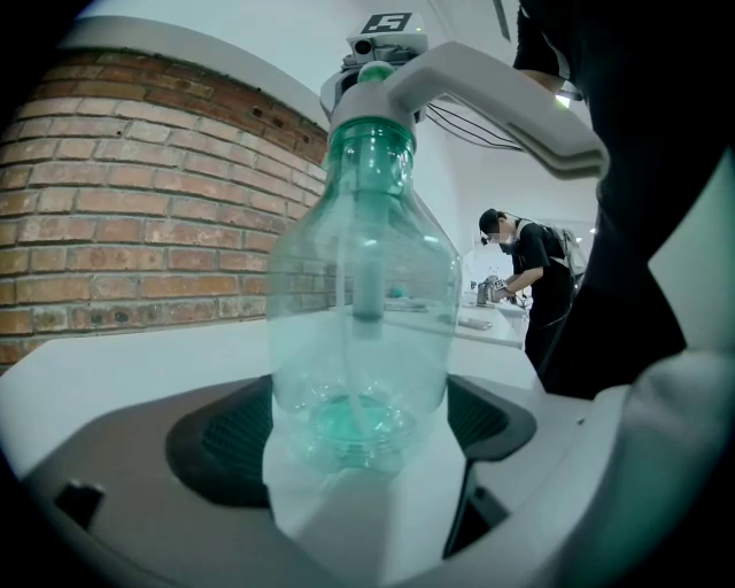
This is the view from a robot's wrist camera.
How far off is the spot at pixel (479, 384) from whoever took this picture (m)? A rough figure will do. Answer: 0.08 m.
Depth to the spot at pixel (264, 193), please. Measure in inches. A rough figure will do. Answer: 16 in.
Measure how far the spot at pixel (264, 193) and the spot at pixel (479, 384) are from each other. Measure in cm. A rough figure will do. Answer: 59 cm.
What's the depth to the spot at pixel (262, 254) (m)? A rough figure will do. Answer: 0.44 m.
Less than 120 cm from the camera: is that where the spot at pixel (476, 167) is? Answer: No.
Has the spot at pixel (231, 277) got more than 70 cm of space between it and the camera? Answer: No.
